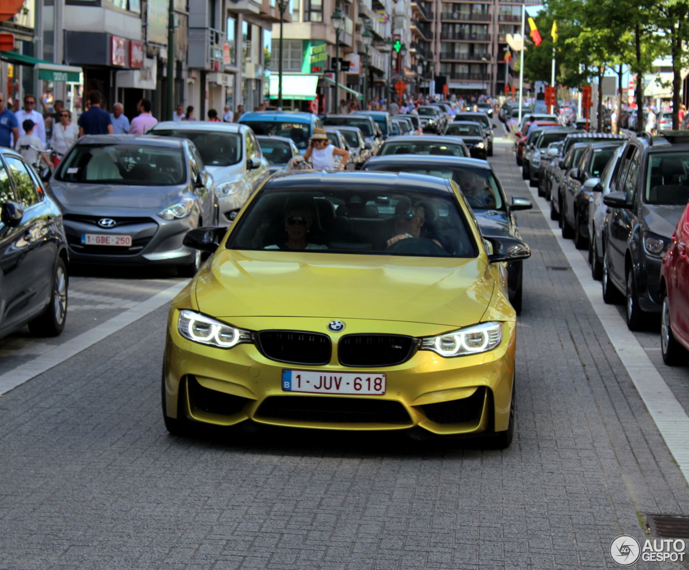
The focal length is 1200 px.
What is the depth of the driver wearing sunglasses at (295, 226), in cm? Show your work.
Edges: (264, 248), (327, 248)
Real span ≈ 39.1 cm
Apparent span = 327 - 264 = 63 px
Depth = focal length * real span / apparent span = 1200 * 39.1 / 63 = 744.8 cm
